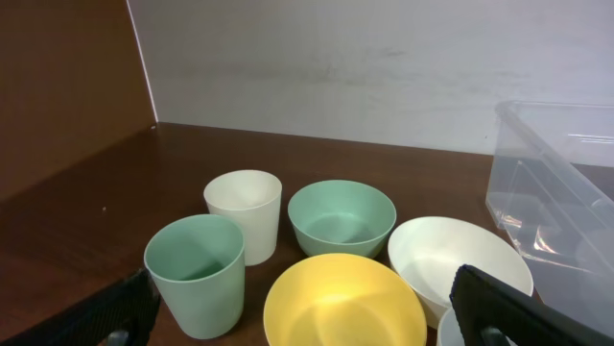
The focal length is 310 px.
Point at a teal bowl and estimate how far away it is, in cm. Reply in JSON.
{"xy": [342, 211], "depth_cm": 40.9}
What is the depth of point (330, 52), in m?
0.568
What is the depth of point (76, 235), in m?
0.381
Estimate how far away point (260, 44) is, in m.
0.595
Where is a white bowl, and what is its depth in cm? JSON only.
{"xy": [436, 244], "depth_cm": 34.1}
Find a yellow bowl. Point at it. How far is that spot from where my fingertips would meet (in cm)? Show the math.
Where the fingertips would meet: at (305, 284), depth ≈ 9.5 cm
Yellow bowl: at (342, 303), depth ≈ 28.7 cm
Forward = object depth - fingertip depth = 28.7 - 9.5 = 19.2 cm
Right of the fingertips ≈ 3.2 cm
Down from the fingertips ≈ 8.5 cm
Total distance = sqrt(forward^2 + right^2 + down^2) = sqrt(19.2^2 + 3.2^2 + 8.5^2) = 21.2 cm
